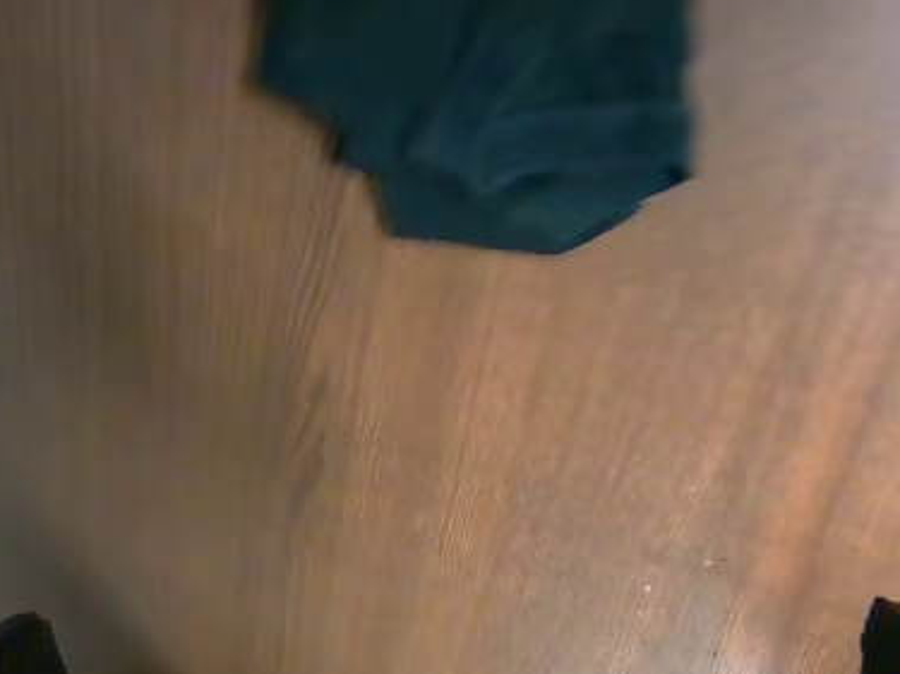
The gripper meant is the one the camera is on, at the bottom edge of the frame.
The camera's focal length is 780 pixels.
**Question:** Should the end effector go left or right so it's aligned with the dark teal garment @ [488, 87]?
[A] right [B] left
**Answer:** [A]

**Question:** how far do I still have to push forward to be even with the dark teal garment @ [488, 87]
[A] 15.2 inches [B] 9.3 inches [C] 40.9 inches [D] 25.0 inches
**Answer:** [B]

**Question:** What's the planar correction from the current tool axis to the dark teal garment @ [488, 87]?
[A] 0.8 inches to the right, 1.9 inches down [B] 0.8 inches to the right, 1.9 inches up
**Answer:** [B]

